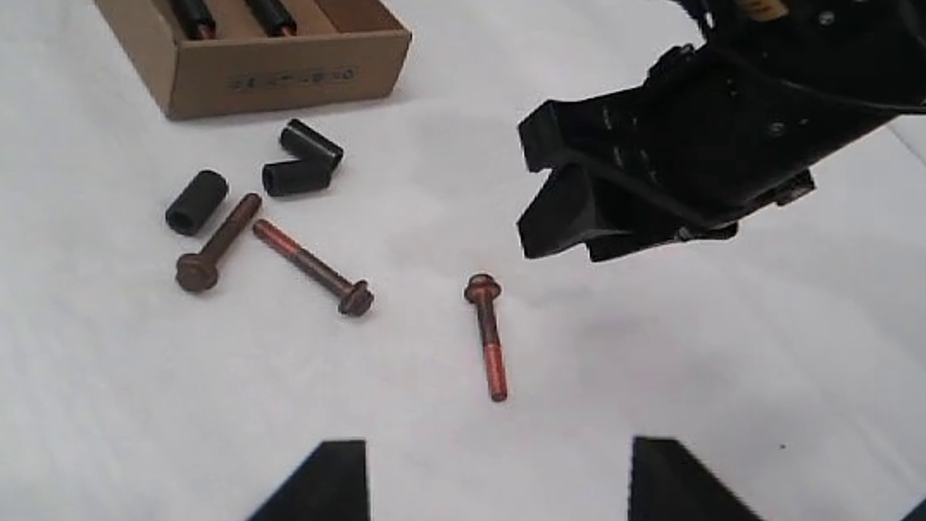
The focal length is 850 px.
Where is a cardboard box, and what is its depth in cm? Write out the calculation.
Pixel: (292, 68)
Edge pixels: (99, 9), (388, 9)
Apparent span = 388 - 99 = 289 px
Real span: about 16.4 cm
Depth = focal length * real span / apparent span = 850 * 16.4 / 289 = 48.2 cm
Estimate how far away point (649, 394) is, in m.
0.488
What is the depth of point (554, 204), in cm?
35.6
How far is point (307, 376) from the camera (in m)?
0.402
